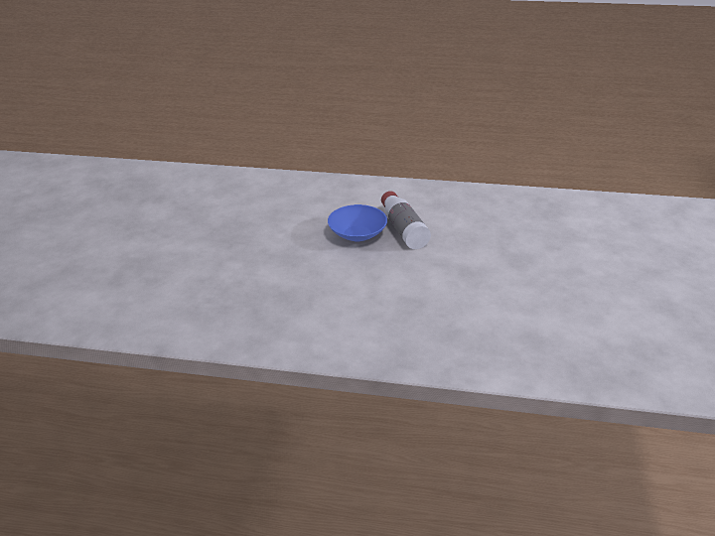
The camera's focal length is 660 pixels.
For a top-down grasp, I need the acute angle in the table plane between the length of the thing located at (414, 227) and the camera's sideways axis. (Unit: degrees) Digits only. 71
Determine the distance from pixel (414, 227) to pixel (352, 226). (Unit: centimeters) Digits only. 12.8
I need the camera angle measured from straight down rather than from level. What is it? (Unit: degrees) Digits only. 54
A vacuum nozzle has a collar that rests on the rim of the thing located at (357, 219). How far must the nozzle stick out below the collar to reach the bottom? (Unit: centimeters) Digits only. 2.7
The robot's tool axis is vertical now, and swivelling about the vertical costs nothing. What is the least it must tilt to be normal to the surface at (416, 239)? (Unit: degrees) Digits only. 90
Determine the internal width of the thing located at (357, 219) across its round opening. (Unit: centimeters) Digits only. 9.5
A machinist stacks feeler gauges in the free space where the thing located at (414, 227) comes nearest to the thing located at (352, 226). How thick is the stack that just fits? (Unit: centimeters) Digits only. 0.8
